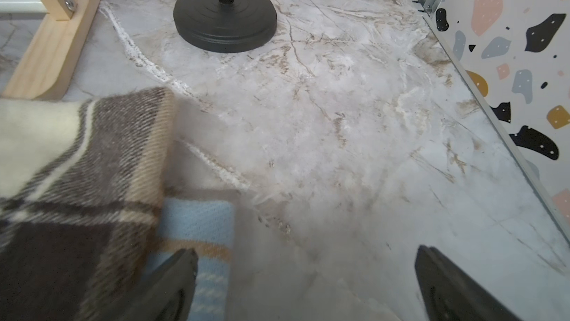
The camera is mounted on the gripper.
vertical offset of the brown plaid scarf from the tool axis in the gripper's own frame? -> Up: 0.6 inches
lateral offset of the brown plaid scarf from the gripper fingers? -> Left: 5.1 inches
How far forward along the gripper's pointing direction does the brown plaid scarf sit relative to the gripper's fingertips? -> ~1.7 inches
